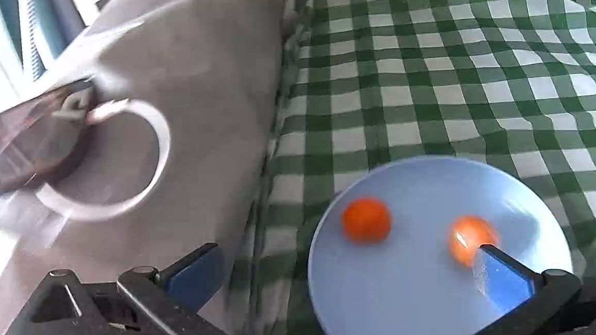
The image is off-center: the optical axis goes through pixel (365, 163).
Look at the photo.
Along the camera axes (x right, y down, z forward), how far is the phone from the camera in each direction? Give signed values in centimeters.
(-18.4, -0.6, 16.2)
